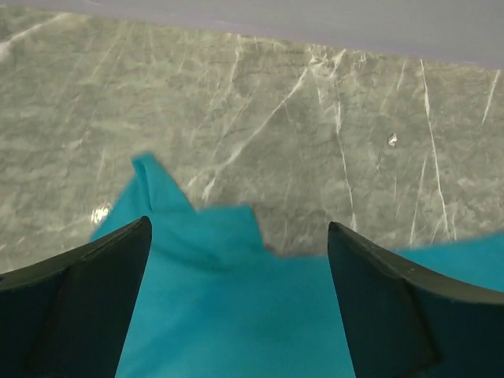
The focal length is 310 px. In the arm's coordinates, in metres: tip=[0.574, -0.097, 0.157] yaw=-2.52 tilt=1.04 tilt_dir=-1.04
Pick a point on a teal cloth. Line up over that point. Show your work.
Teal cloth: at (226, 310)
Where the gripper would land: (222, 232)
Offset right in the picture ≈ 0.006 m
Offset up in the picture ≈ -0.067 m
Picture right, in the arm's axes = (cos(yaw), sin(yaw)) = (cos(-2.52), sin(-2.52)) = (-0.813, -0.582)
Picture up, in the arm's axes = (-sin(yaw), cos(yaw)) = (0.582, -0.813)
Move = offset right × picture right + offset up × picture up = 0.006 × (-0.813, -0.582) + (-0.067) × (0.582, -0.813) = (-0.044, 0.051) m
Goal = tip + move = (0.574, -0.097) + (-0.044, 0.051) = (0.530, -0.046) m
Length of the move = √((-0.044)² + 0.051²) = 0.067 m
Lined up before moving (within 0.02 m)? 0.067 ≥ 0.02, so no
